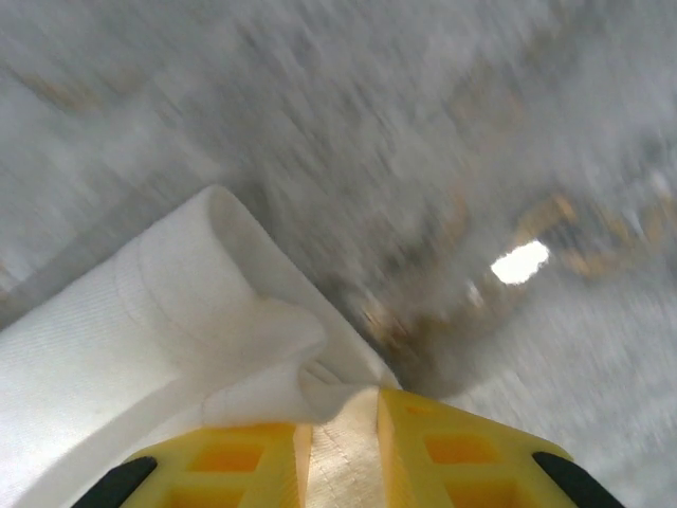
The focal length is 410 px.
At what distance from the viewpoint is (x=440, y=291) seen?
8.4 centimetres

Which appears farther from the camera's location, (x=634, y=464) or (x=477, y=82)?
(x=634, y=464)

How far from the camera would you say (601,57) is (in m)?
0.07

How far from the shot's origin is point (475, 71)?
2.68 inches

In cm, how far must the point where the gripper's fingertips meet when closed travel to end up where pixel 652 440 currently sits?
7.9

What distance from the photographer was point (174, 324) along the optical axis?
74 millimetres

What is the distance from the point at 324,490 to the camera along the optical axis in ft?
0.33

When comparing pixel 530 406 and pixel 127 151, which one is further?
pixel 530 406

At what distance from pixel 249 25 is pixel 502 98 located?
0.142 feet

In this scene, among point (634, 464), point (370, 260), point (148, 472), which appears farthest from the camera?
point (634, 464)

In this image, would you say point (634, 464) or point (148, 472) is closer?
point (148, 472)

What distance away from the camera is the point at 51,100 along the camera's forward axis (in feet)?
0.22

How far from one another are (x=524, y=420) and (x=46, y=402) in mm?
105

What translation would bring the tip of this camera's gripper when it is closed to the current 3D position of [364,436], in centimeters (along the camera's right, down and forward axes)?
(0.4, 0.6, -0.1)

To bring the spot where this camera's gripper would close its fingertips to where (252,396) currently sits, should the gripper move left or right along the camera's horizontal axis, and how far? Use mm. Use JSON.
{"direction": "left", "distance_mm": 17}

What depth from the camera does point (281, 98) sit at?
6.9 centimetres

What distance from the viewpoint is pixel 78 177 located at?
0.240 ft

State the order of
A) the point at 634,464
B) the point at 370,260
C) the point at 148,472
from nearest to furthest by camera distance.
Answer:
the point at 148,472
the point at 370,260
the point at 634,464

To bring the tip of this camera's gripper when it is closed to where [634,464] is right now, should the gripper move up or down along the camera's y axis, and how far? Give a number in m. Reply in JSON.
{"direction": "down", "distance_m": 0.019}

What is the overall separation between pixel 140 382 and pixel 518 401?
83 millimetres

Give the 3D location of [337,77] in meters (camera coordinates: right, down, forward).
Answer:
(0.000, -0.029, 0.068)

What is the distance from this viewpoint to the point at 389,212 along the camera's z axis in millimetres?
77

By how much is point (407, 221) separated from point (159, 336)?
1.99 inches

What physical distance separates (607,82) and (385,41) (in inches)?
1.51

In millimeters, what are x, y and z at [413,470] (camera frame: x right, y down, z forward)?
(11, 32, 60)

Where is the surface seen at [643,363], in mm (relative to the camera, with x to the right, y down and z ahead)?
(69, 25, 93)
